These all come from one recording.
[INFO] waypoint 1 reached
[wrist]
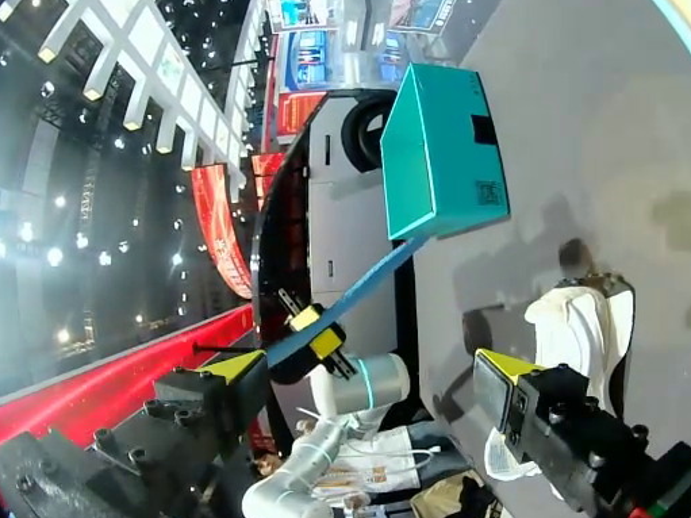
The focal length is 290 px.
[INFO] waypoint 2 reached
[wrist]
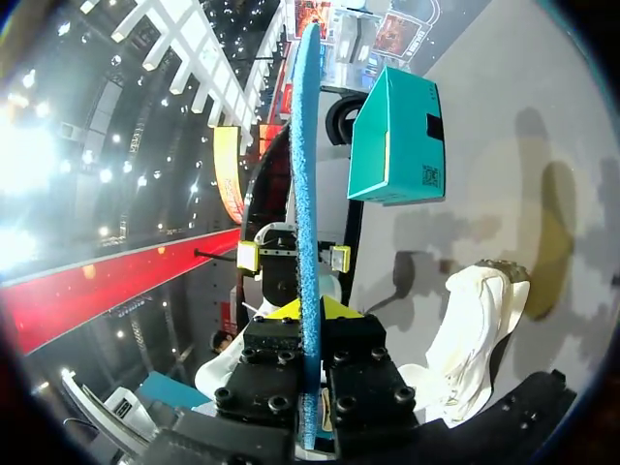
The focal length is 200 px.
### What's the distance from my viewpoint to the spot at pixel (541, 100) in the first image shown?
about 286 mm

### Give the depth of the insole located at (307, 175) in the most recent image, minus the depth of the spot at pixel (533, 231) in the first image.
-289 mm

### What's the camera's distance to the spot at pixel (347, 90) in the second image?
about 2667 mm

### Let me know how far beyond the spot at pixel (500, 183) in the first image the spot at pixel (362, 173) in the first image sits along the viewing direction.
about 2324 mm

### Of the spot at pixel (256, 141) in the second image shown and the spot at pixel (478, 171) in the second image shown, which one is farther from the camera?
the spot at pixel (256, 141) in the second image shown

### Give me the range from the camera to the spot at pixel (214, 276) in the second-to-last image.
about 6421 mm

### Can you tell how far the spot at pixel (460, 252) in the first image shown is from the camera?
about 636 mm

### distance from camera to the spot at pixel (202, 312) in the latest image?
about 5717 mm

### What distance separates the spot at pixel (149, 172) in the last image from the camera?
about 4063 mm

